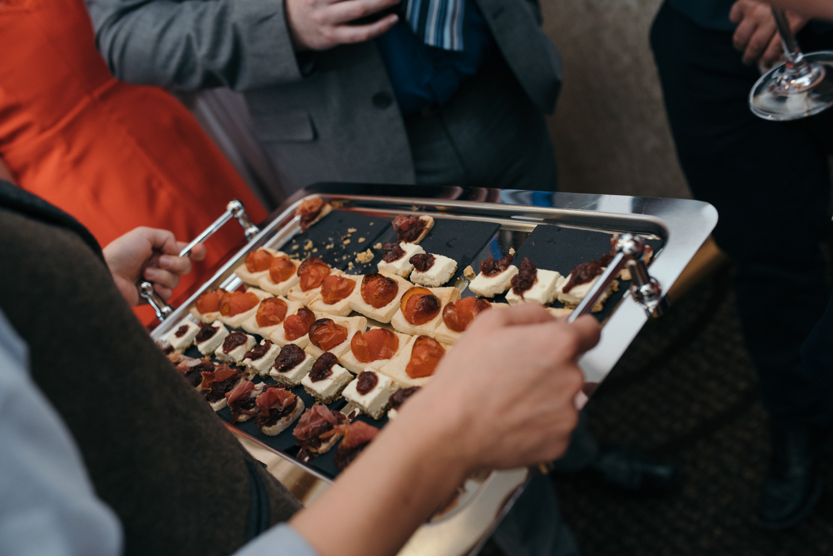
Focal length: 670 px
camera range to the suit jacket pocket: 131.4 centimetres
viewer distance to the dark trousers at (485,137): 134.9 centimetres
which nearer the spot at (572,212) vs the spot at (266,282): The spot at (572,212)
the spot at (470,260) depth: 94.9 centimetres
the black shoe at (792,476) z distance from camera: 122.9 centimetres
